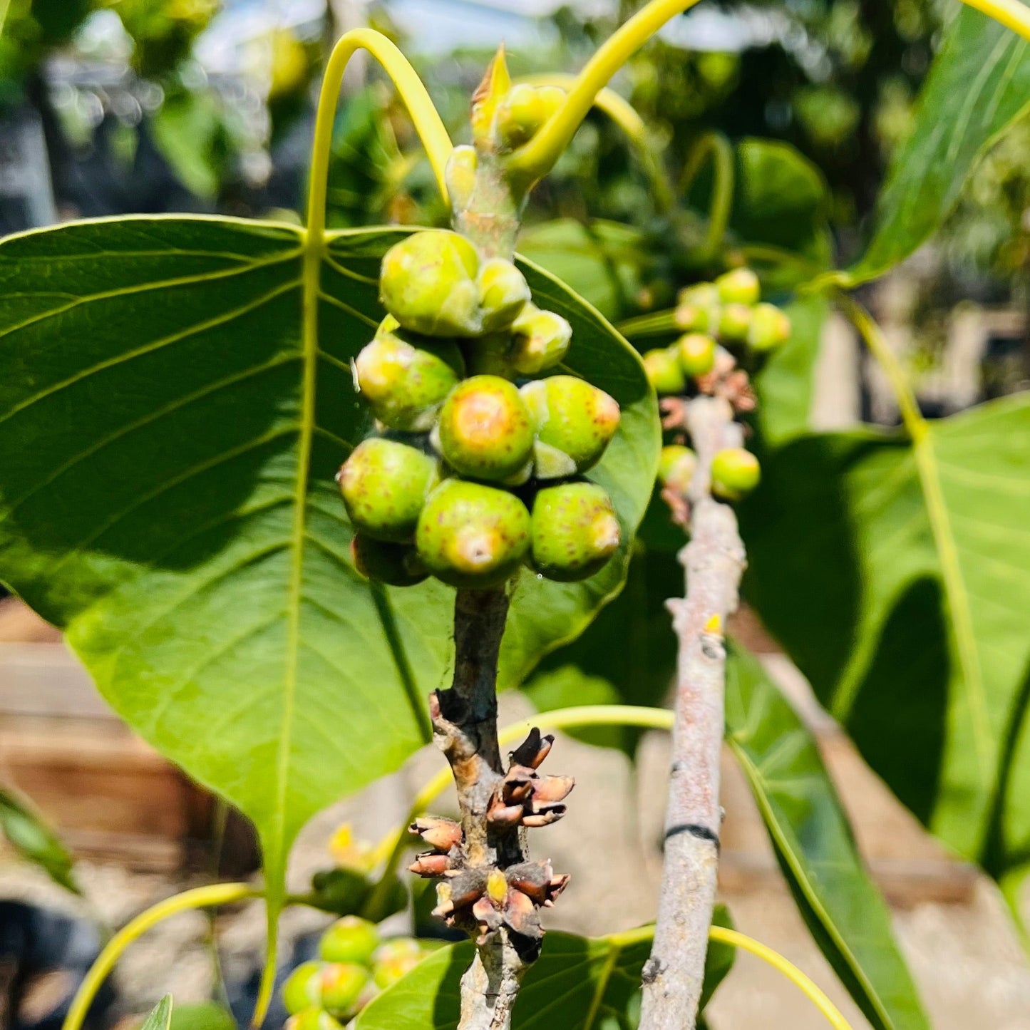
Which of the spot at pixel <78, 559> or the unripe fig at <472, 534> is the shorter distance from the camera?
The unripe fig at <472, 534> is closer to the camera.
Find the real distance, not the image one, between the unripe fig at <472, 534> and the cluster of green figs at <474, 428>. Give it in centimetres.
1.2 centimetres
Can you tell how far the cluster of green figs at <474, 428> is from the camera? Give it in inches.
Somewhere near 6.8 inches.
